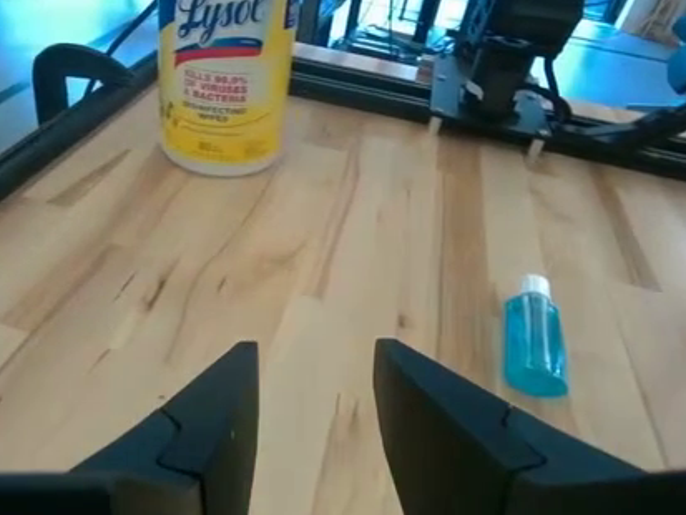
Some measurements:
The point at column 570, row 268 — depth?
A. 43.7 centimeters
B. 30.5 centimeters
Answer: A. 43.7 centimeters
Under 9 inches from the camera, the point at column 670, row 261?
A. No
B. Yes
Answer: A. No
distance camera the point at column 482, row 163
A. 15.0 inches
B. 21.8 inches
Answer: B. 21.8 inches
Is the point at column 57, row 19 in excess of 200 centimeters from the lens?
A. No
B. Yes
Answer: B. Yes
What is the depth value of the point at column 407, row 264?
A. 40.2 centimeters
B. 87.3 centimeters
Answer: A. 40.2 centimeters
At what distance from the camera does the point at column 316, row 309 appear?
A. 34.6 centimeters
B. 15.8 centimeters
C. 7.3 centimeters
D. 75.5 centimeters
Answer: A. 34.6 centimeters
